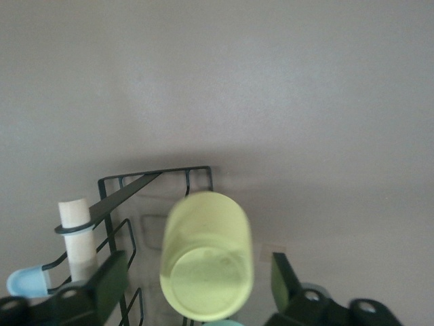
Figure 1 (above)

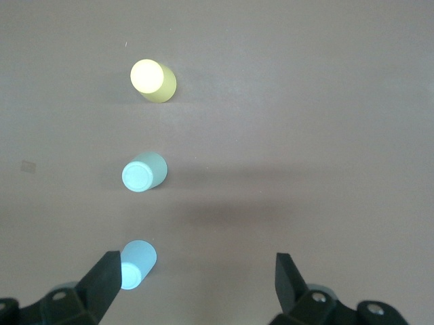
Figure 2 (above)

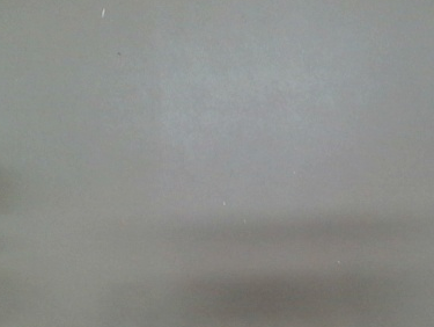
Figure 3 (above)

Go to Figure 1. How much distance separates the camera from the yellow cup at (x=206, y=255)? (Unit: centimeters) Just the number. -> 15.3
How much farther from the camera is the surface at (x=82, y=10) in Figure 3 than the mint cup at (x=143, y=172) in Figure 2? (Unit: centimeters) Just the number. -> 8.0
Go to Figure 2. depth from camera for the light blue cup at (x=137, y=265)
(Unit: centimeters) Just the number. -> 49.8
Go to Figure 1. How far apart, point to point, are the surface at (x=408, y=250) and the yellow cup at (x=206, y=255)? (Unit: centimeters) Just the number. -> 29.0
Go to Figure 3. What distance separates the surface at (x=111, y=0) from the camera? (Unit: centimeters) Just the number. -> 53.9
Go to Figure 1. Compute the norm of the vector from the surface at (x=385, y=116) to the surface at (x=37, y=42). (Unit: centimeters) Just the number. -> 40.1
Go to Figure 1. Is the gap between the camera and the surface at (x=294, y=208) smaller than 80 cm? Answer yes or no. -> yes
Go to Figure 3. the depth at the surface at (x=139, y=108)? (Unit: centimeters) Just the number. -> 54.2
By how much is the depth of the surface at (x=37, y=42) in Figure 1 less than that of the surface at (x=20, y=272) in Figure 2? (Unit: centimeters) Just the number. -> 29.1
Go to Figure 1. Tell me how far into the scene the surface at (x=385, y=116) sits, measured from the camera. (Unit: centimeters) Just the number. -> 29.4
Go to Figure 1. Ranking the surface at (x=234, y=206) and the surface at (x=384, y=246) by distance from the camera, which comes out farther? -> surface at (x=384, y=246)
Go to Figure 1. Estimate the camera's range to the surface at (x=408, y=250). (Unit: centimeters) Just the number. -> 31.4
